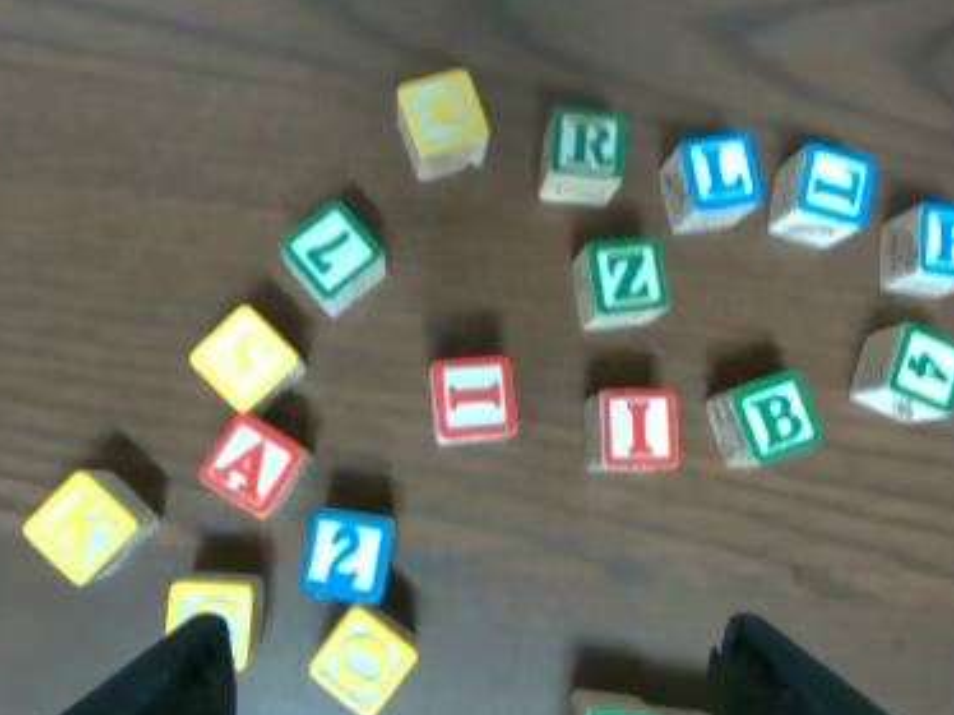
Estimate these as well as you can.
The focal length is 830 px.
Advance the TCP 100 mm along its approach direction: would it remain short of the yellow cube located at (248, 363)? yes
how far to the block located at (90, 524) from the fingertips
Reply in plain English. Straight-line range from the fingertips to the block located at (90, 524): 243 mm.
From the fingertips, how far forward (along the gripper axis) is the red-bordered cube located at (253, 466)? Answer in a sentence. To be level with the red-bordered cube located at (253, 466), the gripper must still advance 187 mm.
In which direction and by how much should the end effector translate sideways to align with the yellow cube located at (248, 363)? Answer in a sentence. The left/right gap between the gripper fingers and the yellow cube located at (248, 363) measures 82 mm to the left.
